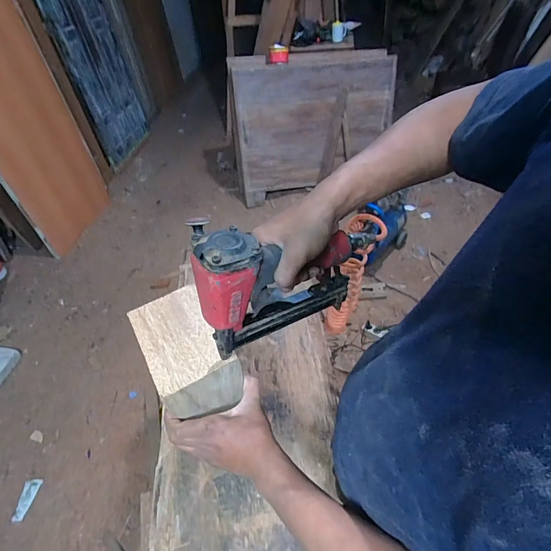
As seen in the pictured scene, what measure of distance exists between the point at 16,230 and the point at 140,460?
1.72m

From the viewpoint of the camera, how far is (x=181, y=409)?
479mm

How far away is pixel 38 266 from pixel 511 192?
2.63 metres

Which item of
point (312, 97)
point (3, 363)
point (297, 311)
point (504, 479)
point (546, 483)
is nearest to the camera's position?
point (546, 483)

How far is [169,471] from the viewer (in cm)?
76.2

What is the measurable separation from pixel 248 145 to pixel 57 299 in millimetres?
1679

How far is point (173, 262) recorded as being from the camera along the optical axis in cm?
234.0

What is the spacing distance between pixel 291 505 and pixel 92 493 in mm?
1482

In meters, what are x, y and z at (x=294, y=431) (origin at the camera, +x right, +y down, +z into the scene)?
(0.042, 0.342, 0.792)

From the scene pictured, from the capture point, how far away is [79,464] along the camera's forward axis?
156.8cm

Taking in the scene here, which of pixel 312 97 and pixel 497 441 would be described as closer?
pixel 497 441

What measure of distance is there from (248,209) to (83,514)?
83.12 inches

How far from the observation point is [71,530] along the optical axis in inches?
54.65

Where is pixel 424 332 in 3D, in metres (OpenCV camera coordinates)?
(0.130, 0.050, 0.315)

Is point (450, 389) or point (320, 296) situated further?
point (320, 296)

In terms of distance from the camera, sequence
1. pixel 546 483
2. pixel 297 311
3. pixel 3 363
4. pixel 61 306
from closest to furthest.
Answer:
pixel 546 483
pixel 297 311
pixel 3 363
pixel 61 306

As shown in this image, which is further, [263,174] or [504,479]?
[263,174]

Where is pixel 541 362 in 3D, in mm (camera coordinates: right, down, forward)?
(154, 50, 209)

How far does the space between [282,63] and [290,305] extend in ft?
8.24

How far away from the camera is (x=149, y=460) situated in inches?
60.27

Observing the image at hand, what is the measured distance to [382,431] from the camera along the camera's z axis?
0.36 meters

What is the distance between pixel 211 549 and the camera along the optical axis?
0.66 m

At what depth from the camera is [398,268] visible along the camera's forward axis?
2209 mm
